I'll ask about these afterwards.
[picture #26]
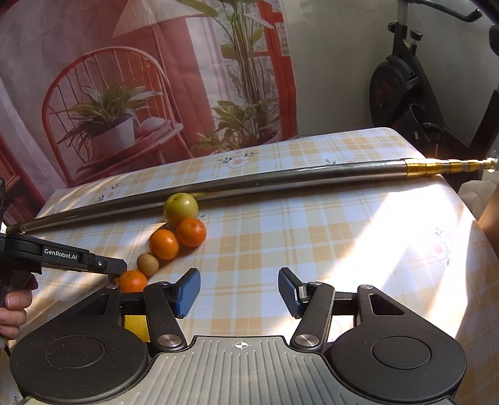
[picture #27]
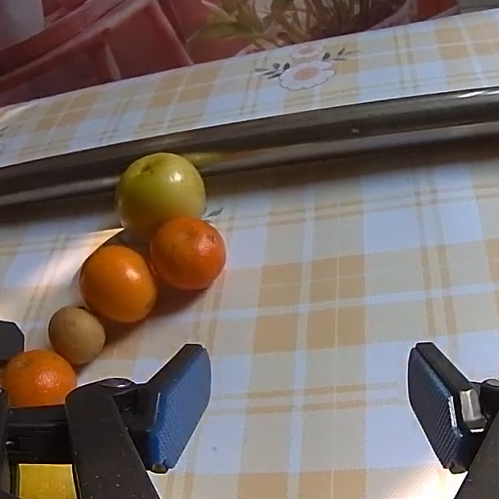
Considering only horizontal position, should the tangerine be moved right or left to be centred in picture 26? right
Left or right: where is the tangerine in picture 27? left
